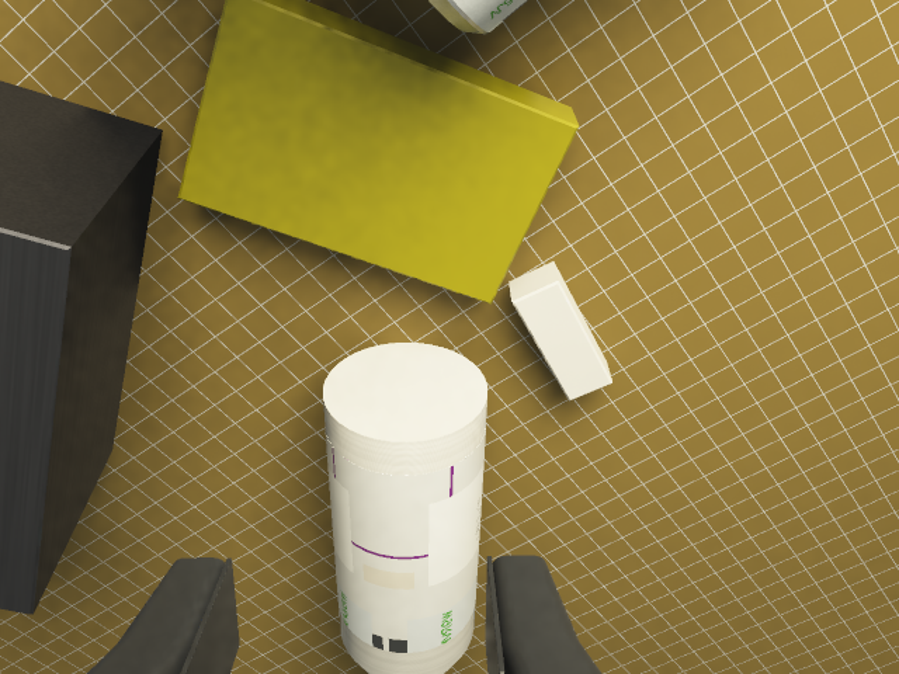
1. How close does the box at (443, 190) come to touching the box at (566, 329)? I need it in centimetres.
0.8 cm
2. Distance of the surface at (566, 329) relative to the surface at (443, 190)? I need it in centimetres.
7.3 cm
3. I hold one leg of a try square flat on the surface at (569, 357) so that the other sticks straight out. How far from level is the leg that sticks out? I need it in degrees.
90 deg
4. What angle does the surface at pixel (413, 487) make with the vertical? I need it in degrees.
83 deg
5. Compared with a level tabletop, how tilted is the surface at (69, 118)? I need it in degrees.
90 deg
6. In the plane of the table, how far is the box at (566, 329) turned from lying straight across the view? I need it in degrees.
62 deg
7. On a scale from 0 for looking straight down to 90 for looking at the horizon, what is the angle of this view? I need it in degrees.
33 deg
